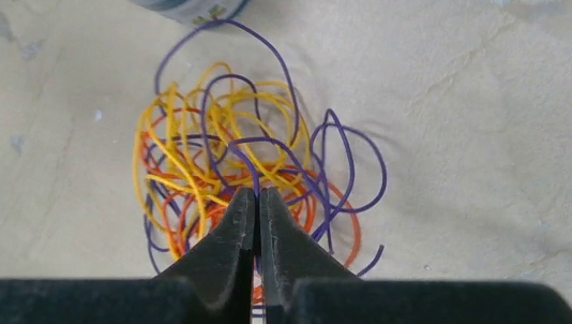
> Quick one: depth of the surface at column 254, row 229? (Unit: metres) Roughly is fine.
0.11 m
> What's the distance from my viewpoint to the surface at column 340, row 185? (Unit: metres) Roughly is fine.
0.24 m
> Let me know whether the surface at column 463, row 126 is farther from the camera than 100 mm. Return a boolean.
true
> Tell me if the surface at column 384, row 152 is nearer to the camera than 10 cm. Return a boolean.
false
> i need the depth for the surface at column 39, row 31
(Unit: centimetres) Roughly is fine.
33 cm
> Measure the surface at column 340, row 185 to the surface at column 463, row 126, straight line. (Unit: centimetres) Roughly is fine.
7 cm
